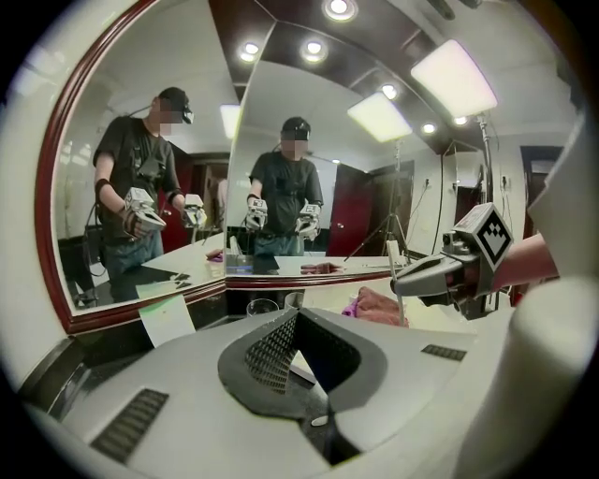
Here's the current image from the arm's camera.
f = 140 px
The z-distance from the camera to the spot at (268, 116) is 127.1 centimeters.
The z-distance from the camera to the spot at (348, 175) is 187.4 centimeters.
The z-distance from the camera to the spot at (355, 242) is 208.7 centimeters.
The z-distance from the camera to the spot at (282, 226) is 101.9 centimeters.
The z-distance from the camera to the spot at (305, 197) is 104.6 centimeters.
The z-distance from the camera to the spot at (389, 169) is 174.4 centimeters.
